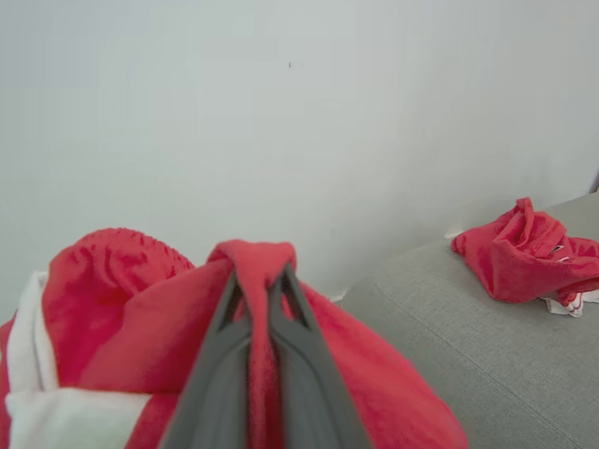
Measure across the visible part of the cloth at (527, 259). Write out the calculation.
Actual size ≈ 17.3 cm
Opposite edges: (477, 227), (582, 293)
Size in the image = √((582 - 477)² + (293 - 227)²) = 124 px
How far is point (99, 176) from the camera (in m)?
0.56
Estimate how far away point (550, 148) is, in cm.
116.2
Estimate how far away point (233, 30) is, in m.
0.56
